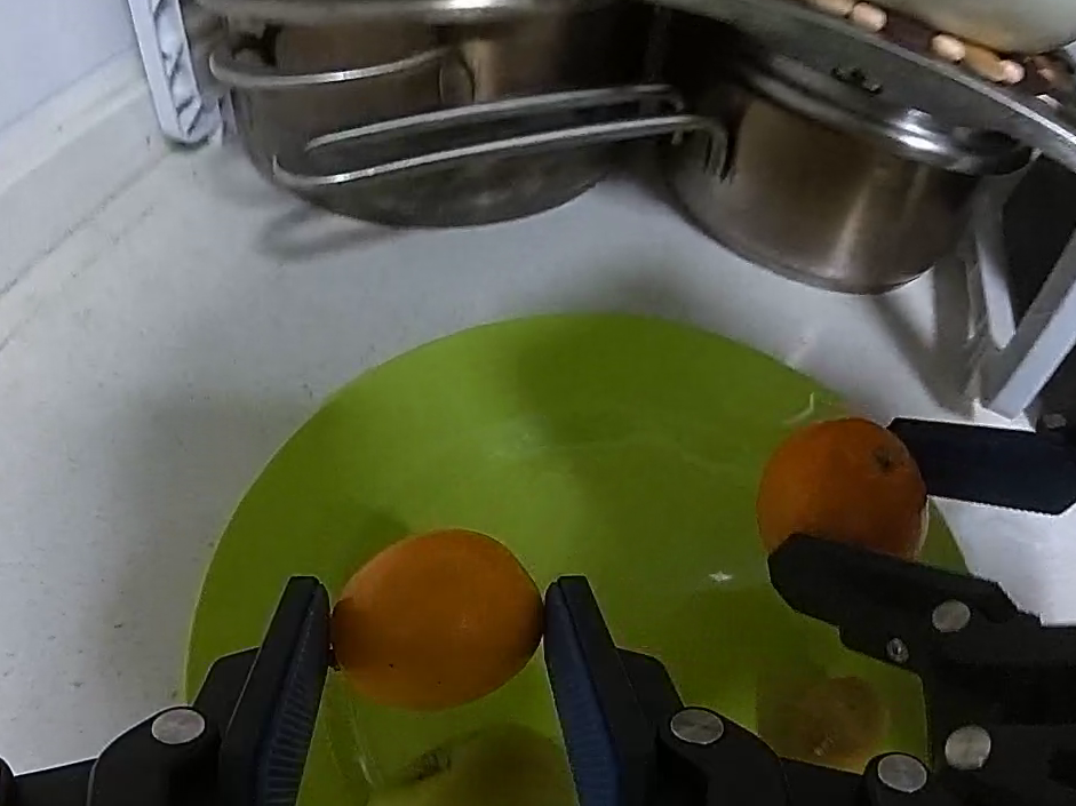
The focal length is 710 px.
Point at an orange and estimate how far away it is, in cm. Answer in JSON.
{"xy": [440, 617], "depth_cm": 10.7}
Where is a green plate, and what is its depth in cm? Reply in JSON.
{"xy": [605, 447], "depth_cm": 21.6}
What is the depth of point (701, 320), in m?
0.257
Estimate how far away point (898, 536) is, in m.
0.124
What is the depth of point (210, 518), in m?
0.211
